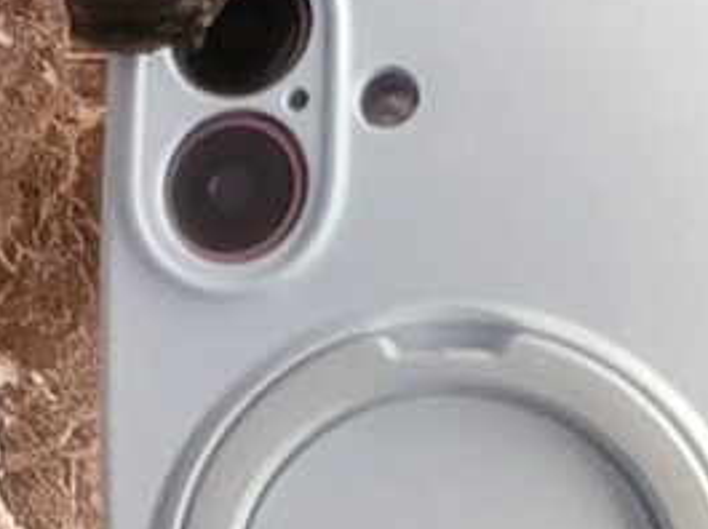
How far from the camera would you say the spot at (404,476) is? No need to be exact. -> About 0.09 m
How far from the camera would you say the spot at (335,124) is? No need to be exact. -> About 0.09 m
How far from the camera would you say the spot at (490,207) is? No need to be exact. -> About 0.09 m
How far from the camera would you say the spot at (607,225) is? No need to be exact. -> About 0.09 m
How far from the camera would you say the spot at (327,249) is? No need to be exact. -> About 0.09 m
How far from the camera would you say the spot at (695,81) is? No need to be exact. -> About 0.09 m
